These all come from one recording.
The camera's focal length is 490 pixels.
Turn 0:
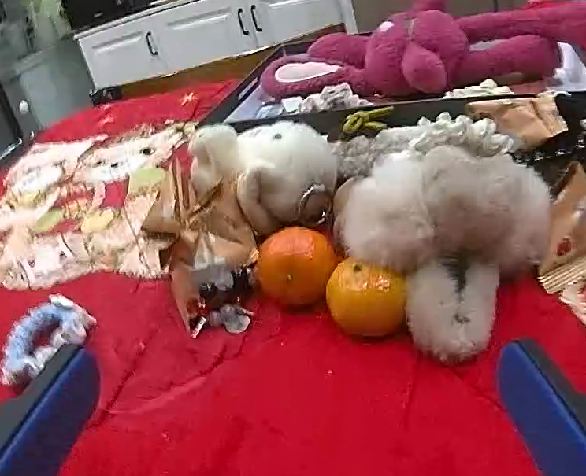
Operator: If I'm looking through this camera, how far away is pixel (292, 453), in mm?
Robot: About 173 mm.
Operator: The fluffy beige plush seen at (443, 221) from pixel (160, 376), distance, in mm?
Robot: About 149 mm.
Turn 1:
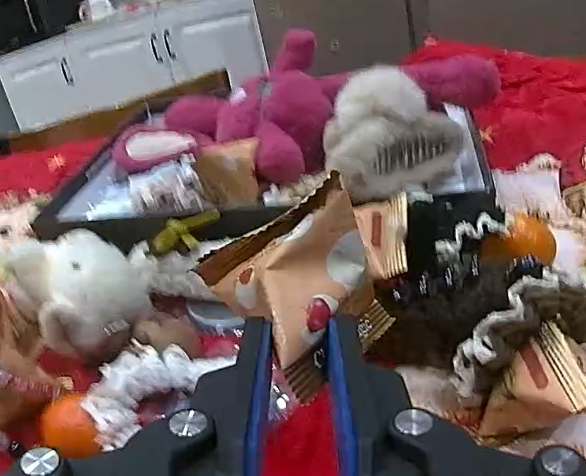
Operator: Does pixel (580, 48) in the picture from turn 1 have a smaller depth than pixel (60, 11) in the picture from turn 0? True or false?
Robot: True.
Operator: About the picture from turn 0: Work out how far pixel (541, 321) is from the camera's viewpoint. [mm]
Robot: About 188 mm.
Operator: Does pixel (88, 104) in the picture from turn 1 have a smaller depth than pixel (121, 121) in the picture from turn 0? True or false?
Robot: False.
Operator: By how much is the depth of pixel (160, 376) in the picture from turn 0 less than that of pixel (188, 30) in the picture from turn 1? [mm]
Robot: 1377 mm.
